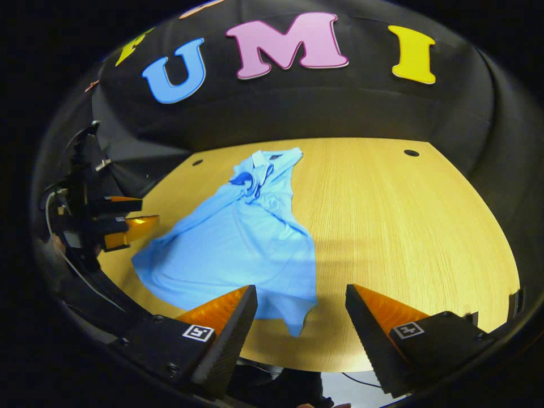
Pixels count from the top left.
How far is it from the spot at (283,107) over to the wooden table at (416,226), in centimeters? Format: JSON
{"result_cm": 58.4}
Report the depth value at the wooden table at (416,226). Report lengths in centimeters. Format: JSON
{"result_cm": 23.6}
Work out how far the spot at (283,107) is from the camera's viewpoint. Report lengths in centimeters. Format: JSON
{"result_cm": 56.4}
